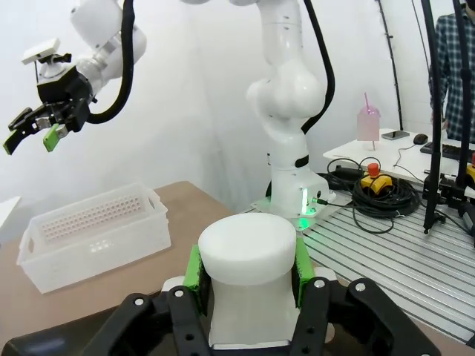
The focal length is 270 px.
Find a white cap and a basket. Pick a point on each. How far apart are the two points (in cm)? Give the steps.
White cap: pixel (246, 248), depth ≈ 12.1 cm
Basket: pixel (91, 248), depth ≈ 38.2 cm
Difference in the image plane ≈ 25.2 cm
Depth difference = 38.2 - 12.1 = 26.1 cm
Distance = √(difference in the image plane² + depth difference²) = √(25.2² + 26.1²) = 36.3 cm
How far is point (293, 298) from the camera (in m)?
0.133
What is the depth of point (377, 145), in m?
1.086
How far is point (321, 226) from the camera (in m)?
0.703
